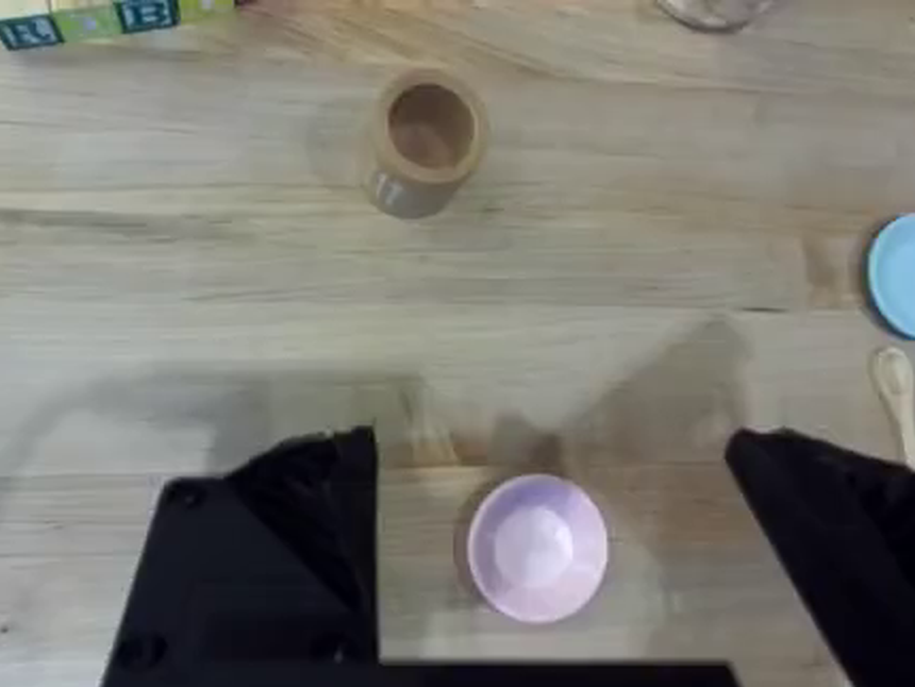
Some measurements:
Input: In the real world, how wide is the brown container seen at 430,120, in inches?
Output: I'd estimate 2.3 in.
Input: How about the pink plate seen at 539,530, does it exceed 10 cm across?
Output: No.
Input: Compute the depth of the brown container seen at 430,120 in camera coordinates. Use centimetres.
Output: Depth: 40.9 cm.
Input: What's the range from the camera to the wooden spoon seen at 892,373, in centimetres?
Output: Depth: 47.8 cm.
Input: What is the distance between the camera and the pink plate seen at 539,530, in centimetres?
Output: Close to 42.9 cm.
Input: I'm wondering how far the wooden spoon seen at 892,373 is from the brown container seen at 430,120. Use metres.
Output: Straight line: 0.326 m.
